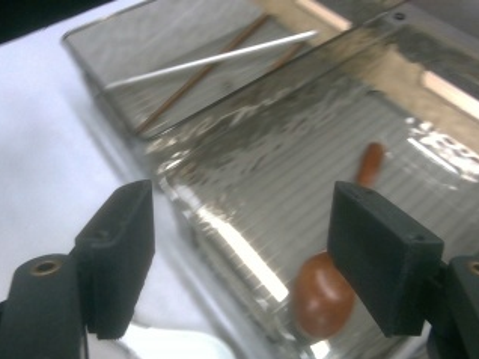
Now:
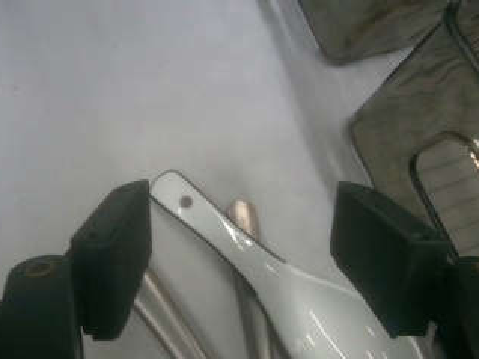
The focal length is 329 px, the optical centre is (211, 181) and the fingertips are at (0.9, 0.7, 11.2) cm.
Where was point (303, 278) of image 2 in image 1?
[162, 333]
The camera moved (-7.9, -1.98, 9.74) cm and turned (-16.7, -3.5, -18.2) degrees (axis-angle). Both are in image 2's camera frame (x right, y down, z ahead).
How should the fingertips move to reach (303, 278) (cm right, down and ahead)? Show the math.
In image 1: (162, 333)
Lens distortion: small
Without the rotation = (162, 333) rotated by (16.7, 3.5, 18.2) degrees = (158, 211)
Shift in x = 158 - 303 = -145 px
Pixels from centre = 158 - 211 = -53 px
Depth = (focal length · move right - pixels from centre · move ahead) / shift = (329 · (-7.9) - (-53) · 9.74) / (-145) = (-2599.1 - (-516.22)) / (-145) = -2082.88 / (-145) = 14.4 cm
Right of the camera = (x - centre x) · depth / focal length = (303 - 211) · 14.4 / 329 = 4.0 cm
Down from the camera = (y - centre y) · depth / focal length = (278 - 181) · 14.4 / 329 = 4.2 cm
From the fingertips = (right, down, depth) - fingertips = (4.0, 4.2, 14.4) - (0.9, 0.7, 11.2) = (3.1, 3.5, 3.2) cm
Is that point where the fingertips would close? no
